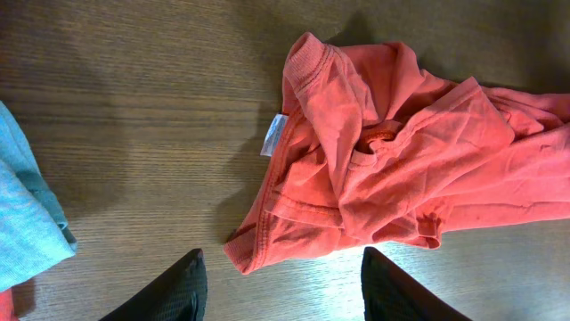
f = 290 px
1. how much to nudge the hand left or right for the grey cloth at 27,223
left: 125 millimeters
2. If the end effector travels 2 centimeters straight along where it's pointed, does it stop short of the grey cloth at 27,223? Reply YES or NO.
YES
